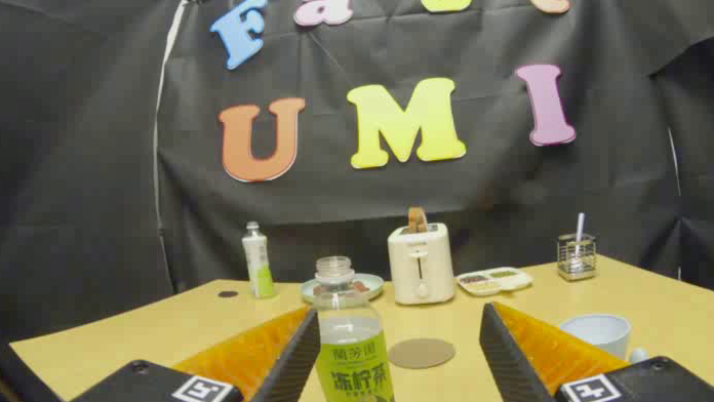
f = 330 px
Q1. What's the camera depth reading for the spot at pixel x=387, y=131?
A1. Judging by eye, the spot at pixel x=387, y=131 is 96 cm from the camera.

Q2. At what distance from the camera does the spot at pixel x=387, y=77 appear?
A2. The z-distance from the camera to the spot at pixel x=387, y=77 is 97 cm.

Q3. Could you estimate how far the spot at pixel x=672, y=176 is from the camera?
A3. The distance from the camera to the spot at pixel x=672, y=176 comes out to 70 cm.

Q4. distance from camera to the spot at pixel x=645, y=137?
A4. The camera sees the spot at pixel x=645, y=137 at a depth of 75 cm.

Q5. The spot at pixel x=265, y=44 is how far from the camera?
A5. The depth of the spot at pixel x=265, y=44 is 105 cm.

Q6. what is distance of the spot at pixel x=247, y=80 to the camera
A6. The range from the camera to the spot at pixel x=247, y=80 is 105 cm.

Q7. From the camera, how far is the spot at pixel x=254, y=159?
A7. Seen from the camera, the spot at pixel x=254, y=159 lies at a depth of 103 cm.

